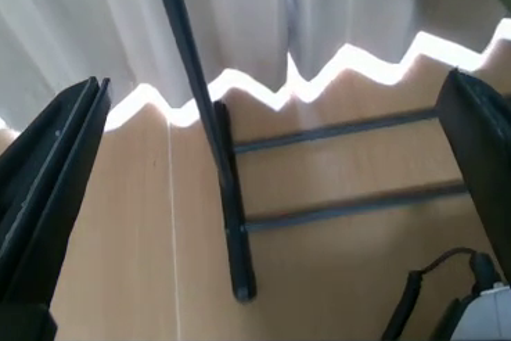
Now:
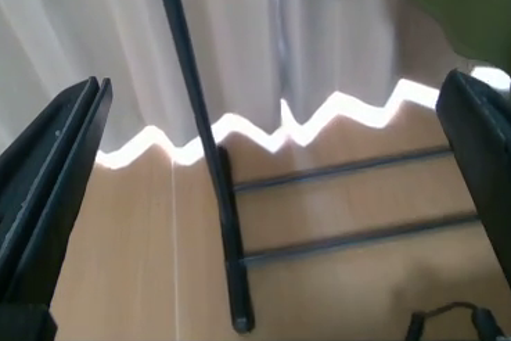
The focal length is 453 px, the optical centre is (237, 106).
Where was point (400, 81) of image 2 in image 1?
[418, 34]
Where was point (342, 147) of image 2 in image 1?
[351, 104]
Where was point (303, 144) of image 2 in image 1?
[309, 101]
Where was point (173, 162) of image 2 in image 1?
[169, 123]
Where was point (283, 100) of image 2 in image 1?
[289, 56]
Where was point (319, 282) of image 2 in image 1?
[323, 250]
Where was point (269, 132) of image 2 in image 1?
[273, 90]
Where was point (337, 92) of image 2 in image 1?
[347, 44]
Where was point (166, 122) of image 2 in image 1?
[160, 81]
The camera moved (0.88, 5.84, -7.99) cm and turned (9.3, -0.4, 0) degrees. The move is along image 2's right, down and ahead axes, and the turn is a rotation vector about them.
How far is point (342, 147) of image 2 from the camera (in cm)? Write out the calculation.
Match in image 1: (351, 104)
Lens distortion: small
With the camera's turn undone = (351, 104) rotated by (-9.3, 0.4, 0) degrees = (356, 178)
Disparity in y = 178 − 147 = 31 px
Pixels from centre = 178 − 106 = 72 px
Depth = (focal length × move down − pixels from centre × move ahead) ÷ disparity = (453 × 5.84 − 72 × (-7.99)) ÷ 31 = (2645.52 − (-575.28)) ÷ 31 = 3220.8 ÷ 31 = 103.9 cm
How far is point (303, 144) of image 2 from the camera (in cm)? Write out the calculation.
Match in image 1: (309, 101)
Lens distortion: small
With the camera's turn undone = (309, 101) rotated by (-9.3, 0.4, 0) degrees = (313, 175)
Disparity in y = 175 − 144 = 31 px
Pixels from centre = 175 − 106 = 69 px
Depth = (focal length × move down − pixels from centre × move ahead) ÷ disparity = (453 × 5.84 − 69 × (-7.99)) ÷ 31 = (2645.52 − (-551.31)) ÷ 31 = 3196.83 ÷ 31 = 103.1 cm
